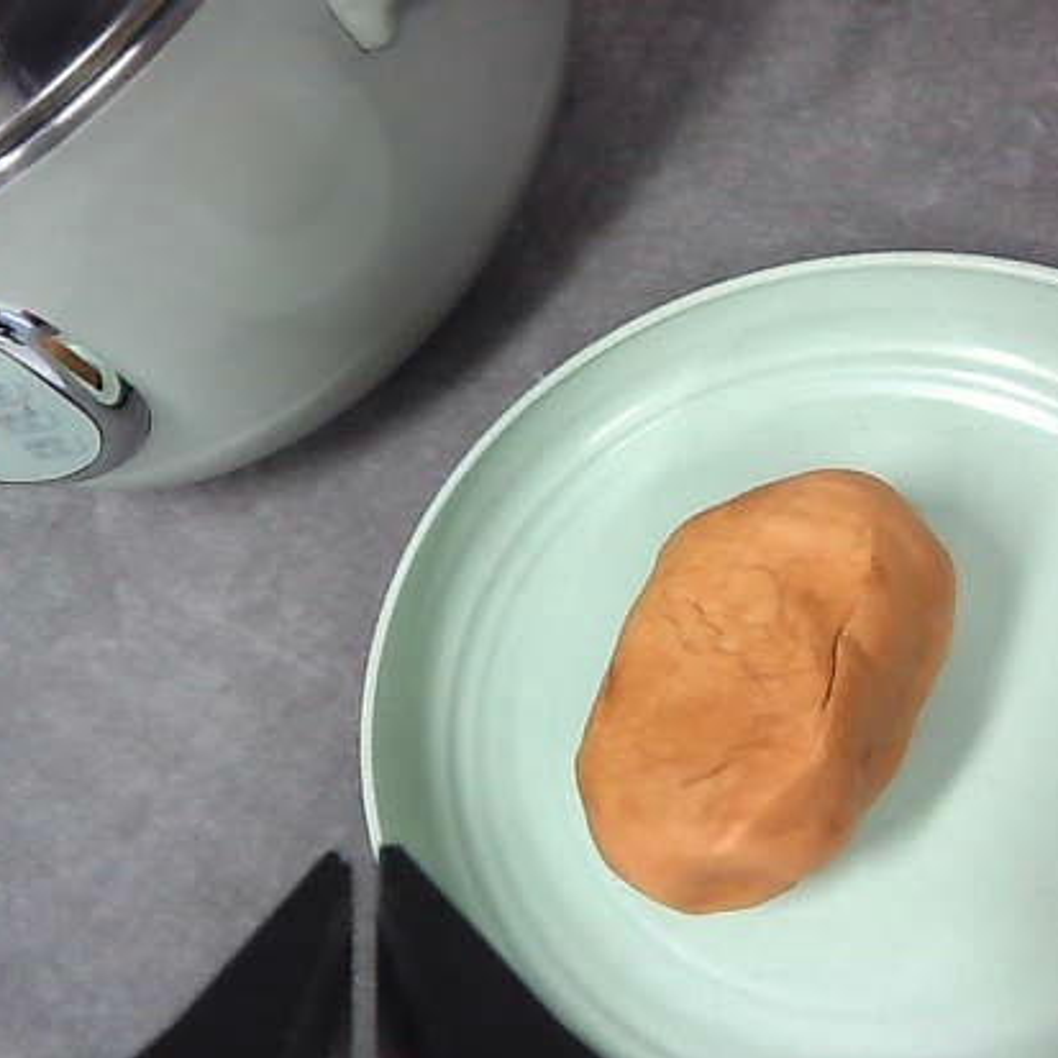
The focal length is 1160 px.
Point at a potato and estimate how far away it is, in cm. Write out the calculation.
Pixel: (780, 654)
Edge pixels: (677, 905), (852, 473)
Size in pixels = sqrt((852 - 677)^2 + (905 - 473)^2) = 466 px
Physical size ≈ 8.8 cm
Depth = focal length * physical size / size in pixels = 1160 * 8.8 / 466 = 21.9 cm
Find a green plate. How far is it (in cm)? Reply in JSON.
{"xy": [920, 1031], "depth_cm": 22.1}
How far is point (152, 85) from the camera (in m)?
0.23
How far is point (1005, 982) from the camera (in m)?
0.22
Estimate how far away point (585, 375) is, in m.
0.28
